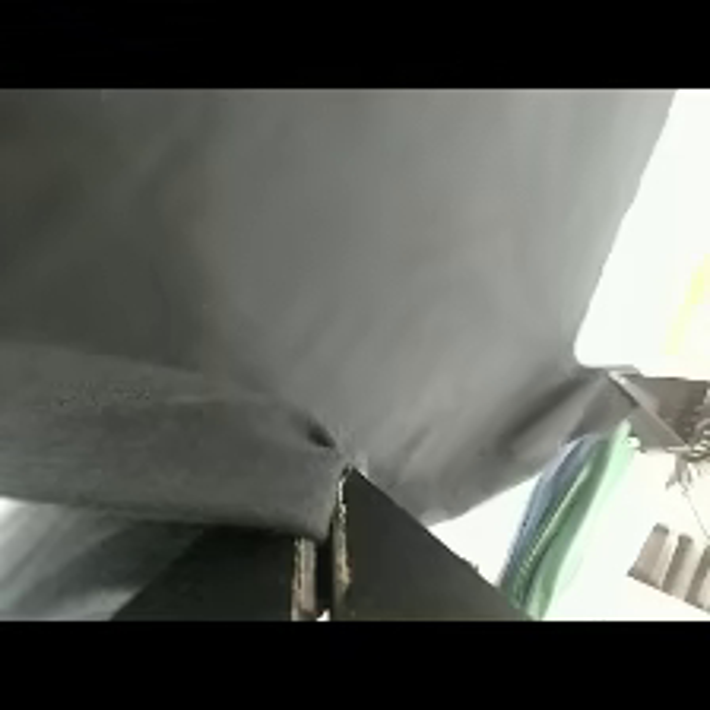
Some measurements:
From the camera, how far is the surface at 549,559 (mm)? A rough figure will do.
Approximately 745 millimeters
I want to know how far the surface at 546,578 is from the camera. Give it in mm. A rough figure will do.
Approximately 741 millimeters
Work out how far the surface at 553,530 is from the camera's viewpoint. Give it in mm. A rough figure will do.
Approximately 747 millimeters
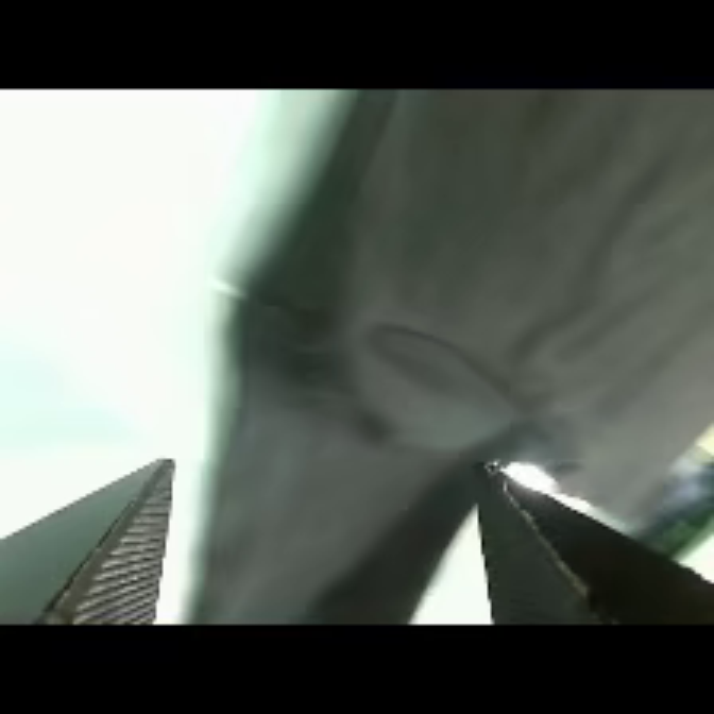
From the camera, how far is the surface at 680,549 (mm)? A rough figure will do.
Approximately 754 millimeters
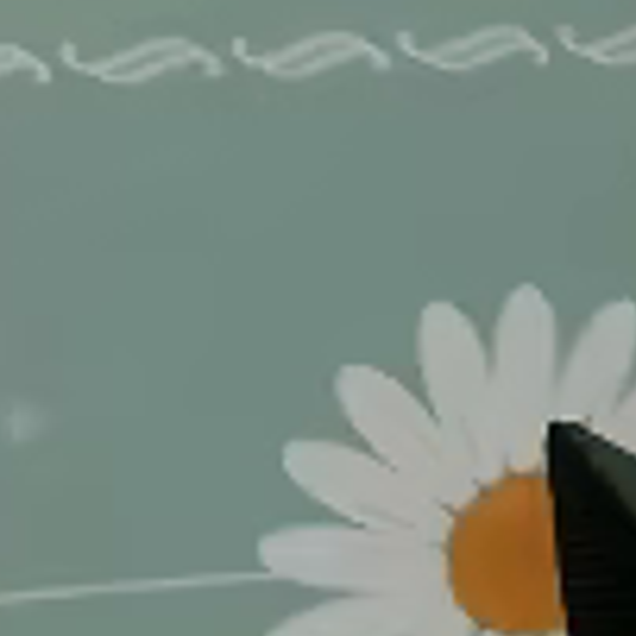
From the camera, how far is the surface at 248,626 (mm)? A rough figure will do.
Approximately 323 millimeters
